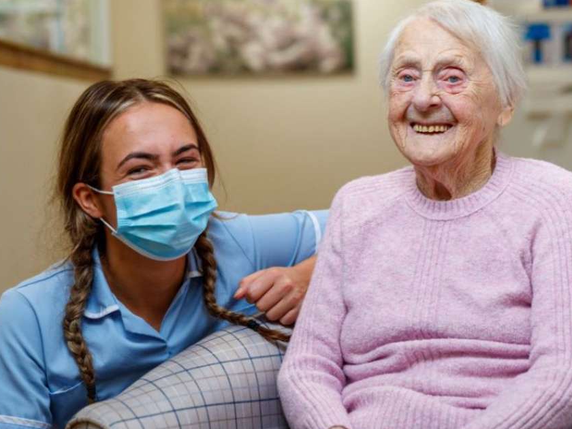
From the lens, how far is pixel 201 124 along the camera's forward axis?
2259 millimetres

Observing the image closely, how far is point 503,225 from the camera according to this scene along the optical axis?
1.79 meters

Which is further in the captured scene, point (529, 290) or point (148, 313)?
point (148, 313)

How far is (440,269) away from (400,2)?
161 inches

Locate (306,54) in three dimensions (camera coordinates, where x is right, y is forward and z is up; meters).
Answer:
(0.13, 5.70, 0.97)

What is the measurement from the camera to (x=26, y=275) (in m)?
3.66

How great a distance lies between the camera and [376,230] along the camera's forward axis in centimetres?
194

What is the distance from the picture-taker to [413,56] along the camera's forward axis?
74.4 inches

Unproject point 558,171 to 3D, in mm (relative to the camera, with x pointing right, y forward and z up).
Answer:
(526, 1814, 83)

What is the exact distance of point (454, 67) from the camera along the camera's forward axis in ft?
6.07

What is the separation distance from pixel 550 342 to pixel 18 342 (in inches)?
40.5

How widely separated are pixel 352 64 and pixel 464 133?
155 inches

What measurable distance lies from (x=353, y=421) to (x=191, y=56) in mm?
4162

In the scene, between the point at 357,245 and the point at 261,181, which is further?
the point at 261,181

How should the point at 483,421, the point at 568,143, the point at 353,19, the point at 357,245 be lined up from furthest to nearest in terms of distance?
the point at 353,19
the point at 568,143
the point at 357,245
the point at 483,421

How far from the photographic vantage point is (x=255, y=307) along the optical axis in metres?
2.23

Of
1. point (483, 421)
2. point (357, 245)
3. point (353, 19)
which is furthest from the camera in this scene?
point (353, 19)

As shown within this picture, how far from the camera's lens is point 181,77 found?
5.72 meters

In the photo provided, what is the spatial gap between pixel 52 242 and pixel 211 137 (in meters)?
3.26

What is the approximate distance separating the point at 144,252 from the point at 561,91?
3.30m

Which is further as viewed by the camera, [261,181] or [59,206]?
[261,181]

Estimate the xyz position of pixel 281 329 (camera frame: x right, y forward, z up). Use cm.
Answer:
(-1, 211, -26)

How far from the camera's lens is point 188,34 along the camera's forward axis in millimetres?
5689
